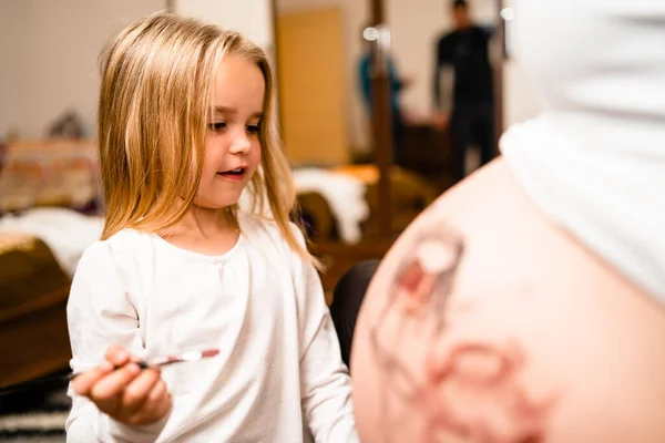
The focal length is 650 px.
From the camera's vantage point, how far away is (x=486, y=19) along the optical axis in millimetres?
3715

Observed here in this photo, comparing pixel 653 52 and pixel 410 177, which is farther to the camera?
pixel 410 177

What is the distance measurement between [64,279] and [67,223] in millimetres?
359

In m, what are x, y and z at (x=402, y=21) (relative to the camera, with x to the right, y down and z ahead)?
(0.41, -1.18, 3.83)

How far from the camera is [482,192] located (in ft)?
1.99

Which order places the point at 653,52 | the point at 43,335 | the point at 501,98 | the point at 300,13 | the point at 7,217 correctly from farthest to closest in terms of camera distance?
the point at 300,13 > the point at 501,98 > the point at 7,217 > the point at 43,335 > the point at 653,52

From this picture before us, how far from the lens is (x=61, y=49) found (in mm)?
4555

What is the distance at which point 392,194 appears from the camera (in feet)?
12.0

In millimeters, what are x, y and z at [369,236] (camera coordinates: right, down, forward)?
(209, 84, 3666)

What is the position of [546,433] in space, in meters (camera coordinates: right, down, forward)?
(0.17, 0.16, 0.50)

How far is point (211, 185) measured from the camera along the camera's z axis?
33.8 inches

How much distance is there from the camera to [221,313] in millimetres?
835

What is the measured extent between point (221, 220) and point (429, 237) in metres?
0.42

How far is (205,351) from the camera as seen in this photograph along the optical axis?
0.72 metres

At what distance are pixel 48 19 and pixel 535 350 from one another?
479 cm

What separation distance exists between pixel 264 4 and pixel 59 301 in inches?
66.6

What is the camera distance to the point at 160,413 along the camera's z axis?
0.75m

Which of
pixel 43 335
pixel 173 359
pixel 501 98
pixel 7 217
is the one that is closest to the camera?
pixel 173 359

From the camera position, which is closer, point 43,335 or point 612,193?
point 612,193

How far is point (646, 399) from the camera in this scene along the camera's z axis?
471 millimetres

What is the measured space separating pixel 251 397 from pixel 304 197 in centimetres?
261

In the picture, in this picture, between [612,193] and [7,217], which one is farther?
[7,217]

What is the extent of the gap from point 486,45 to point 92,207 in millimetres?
2297
